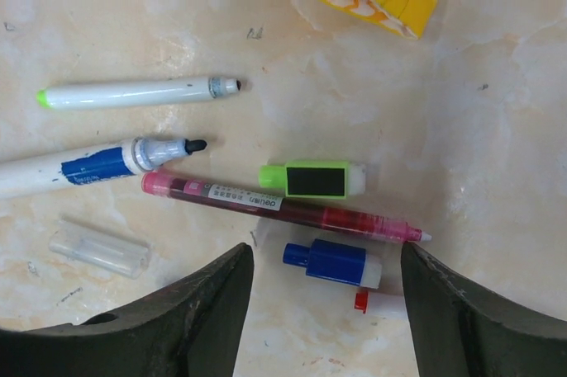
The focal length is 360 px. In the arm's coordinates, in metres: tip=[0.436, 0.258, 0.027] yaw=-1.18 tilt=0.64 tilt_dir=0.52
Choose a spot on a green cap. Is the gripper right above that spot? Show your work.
Green cap: pixel (271, 173)
Going straight down, the gripper lands at: (327, 249)
Gap right in the picture ≈ -0.021 m
Gap up in the picture ≈ 0.033 m
Picture right, in the arm's axes = (cos(yaw), sin(yaw)) = (cos(-1.18), sin(-1.18)) = (0.381, -0.925)
Picture up, in the arm's axes = (-sin(yaw), cos(yaw)) = (0.925, 0.381)
Move = gap right · picture right + gap up · picture up = -0.021 · (0.381, -0.925) + 0.033 · (0.925, 0.381) = (0.023, 0.032) m
Goal = tip + move = (0.436, 0.258) + (0.023, 0.032) = (0.459, 0.290) m
Distance to move = √(0.023² + 0.032²) = 0.039 m
Lined up (within 0.02 m)? 0.039 ≥ 0.02, so no
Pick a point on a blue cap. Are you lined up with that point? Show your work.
Blue cap: pixel (332, 260)
Going straight down, the gripper lands at: (327, 249)
Gap right in the picture ≈ 0.002 m
Gap up in the picture ≈ -0.002 m
Picture right, in the arm's axes = (cos(yaw), sin(yaw)) = (cos(-1.18), sin(-1.18)) = (0.381, -0.925)
Picture up, in the arm's axes = (-sin(yaw), cos(yaw)) = (0.925, 0.381)
Move = gap right · picture right + gap up · picture up = 0.002 · (0.381, -0.925) + (-0.002) · (0.925, 0.381) = (-0.001, -0.003) m
Goal = tip + move = (0.436, 0.258) + (-0.001, -0.003) = (0.435, 0.255) m
Distance to move = √((-0.001)² + (-0.003)²) = 0.003 m
Lined up (within 0.02 m)? 0.003 < 0.02, so yes
